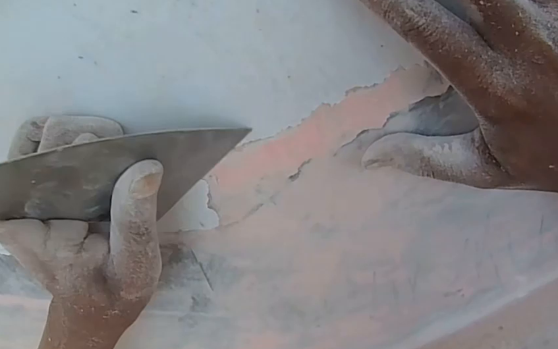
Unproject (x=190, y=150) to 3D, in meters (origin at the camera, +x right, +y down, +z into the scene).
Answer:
(-0.034, -0.010, 0.156)

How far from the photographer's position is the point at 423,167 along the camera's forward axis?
156mm

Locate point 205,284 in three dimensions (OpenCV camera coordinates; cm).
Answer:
(-4.5, 6.8, 24.1)

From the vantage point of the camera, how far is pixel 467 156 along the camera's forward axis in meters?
0.151

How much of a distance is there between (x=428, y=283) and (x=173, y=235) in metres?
0.157

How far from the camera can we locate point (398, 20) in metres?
0.119

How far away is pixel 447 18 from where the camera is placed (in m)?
0.116

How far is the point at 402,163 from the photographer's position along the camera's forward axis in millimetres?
158

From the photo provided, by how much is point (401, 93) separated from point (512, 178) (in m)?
0.056

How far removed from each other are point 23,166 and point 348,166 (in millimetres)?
131

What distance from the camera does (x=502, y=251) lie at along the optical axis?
0.703 ft

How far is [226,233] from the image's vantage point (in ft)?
0.690

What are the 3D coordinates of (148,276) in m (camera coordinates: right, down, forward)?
(-0.055, 0.043, 0.162)

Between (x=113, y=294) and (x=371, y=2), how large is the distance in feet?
0.504

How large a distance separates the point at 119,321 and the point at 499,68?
197 mm

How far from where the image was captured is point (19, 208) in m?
0.117

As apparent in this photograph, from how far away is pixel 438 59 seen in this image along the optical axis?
12.2 cm
